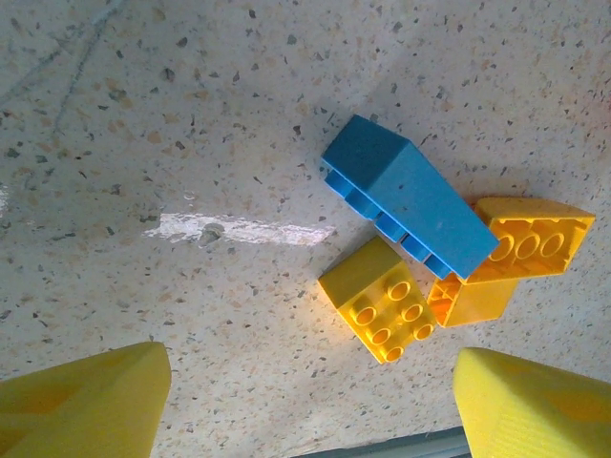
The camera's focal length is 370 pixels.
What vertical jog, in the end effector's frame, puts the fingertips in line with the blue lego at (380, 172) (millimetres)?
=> Up 40 millimetres.
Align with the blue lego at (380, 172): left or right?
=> Right.
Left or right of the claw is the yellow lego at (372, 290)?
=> Right.
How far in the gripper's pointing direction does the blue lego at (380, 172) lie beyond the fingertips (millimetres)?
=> 31 millimetres.
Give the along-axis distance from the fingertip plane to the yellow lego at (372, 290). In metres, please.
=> 0.048 metres.
